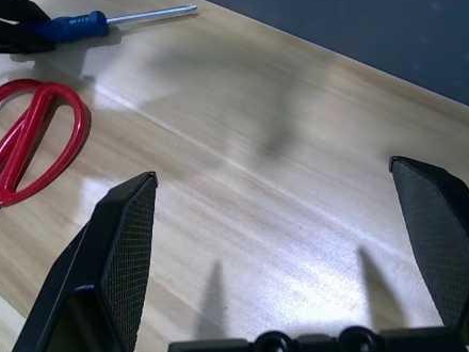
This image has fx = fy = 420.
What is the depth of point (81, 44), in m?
0.282
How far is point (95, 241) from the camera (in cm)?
9.0
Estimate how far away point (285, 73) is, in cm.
24.7
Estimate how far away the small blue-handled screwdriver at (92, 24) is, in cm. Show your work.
Real size ≈ 10.8 cm
Edges: (36, 35), (195, 6)
Size in pixels = √((195 − 36)² + (35 − 6)²) = 162 px
Depth = focal length × real size ÷ size in pixels = 420 × 10.8 ÷ 162 = 28.0 cm
